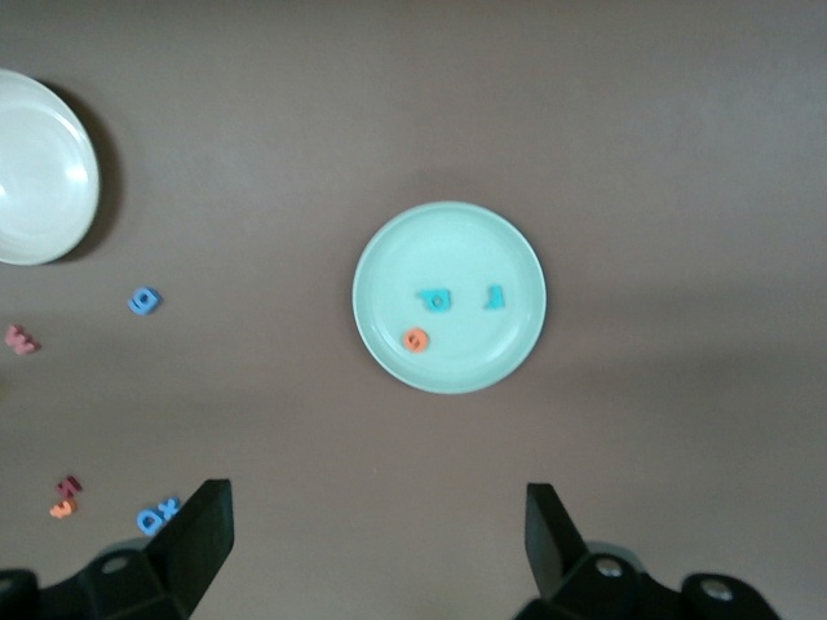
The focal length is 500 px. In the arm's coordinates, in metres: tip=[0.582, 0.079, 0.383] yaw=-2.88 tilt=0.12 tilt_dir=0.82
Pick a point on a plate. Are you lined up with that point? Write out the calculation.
Plate: pixel (449, 284)
Where the gripper would land: (437, 305)
Offset right in the image: about 0.012 m
Offset up in the image: about 0.022 m
Image right, in the arm's axes = (cos(yaw), sin(yaw)) = (cos(-2.88), sin(-2.88)) = (-0.966, -0.259)
Image up, in the arm's axes = (-sin(yaw), cos(yaw)) = (0.259, -0.966)
Move = offset right * image right + offset up * image up = 0.012 * (-0.966, -0.259) + 0.022 * (0.259, -0.966) = (-0.006, -0.024) m
Target = tip + move = (0.582, 0.079) + (-0.006, -0.024) = (0.576, 0.055) m
Length of the move = sqrt((-0.006)^2 + (-0.024)^2) = 0.025 m
Lined up (within 0.02 m)? 0.025 >= 0.02, so no
